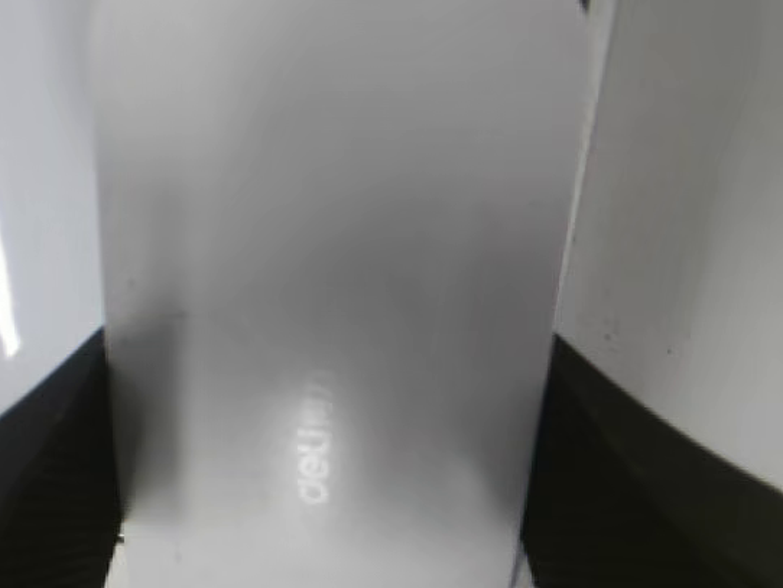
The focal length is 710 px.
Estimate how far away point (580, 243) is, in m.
0.155
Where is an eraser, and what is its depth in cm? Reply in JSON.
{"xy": [335, 227], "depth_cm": 8.9}
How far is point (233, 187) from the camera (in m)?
0.089
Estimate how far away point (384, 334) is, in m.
0.093
